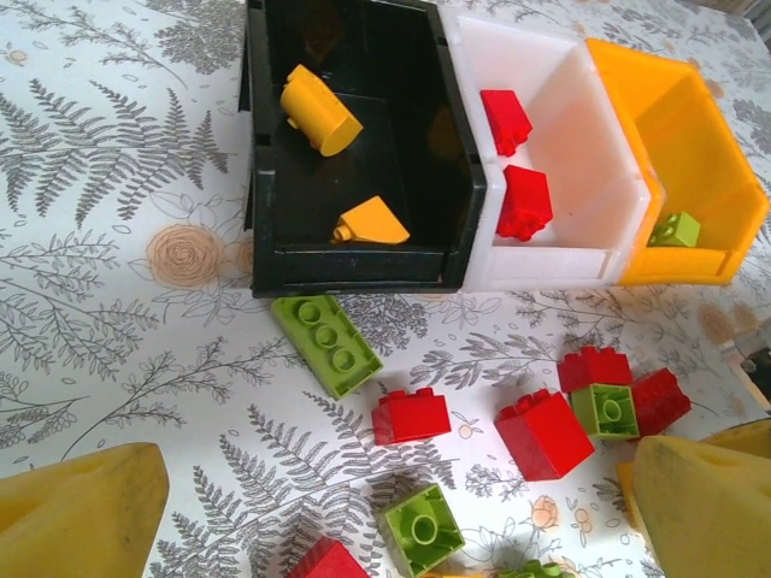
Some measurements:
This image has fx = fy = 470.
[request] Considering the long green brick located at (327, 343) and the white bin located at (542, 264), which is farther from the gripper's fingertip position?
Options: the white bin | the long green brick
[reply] the white bin
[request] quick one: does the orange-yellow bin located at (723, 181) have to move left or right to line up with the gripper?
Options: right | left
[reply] left
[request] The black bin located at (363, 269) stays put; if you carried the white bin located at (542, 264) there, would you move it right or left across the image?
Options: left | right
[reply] left
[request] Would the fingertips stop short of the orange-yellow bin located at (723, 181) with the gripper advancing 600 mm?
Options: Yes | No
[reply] No
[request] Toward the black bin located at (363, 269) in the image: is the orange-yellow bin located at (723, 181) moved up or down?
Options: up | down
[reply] down
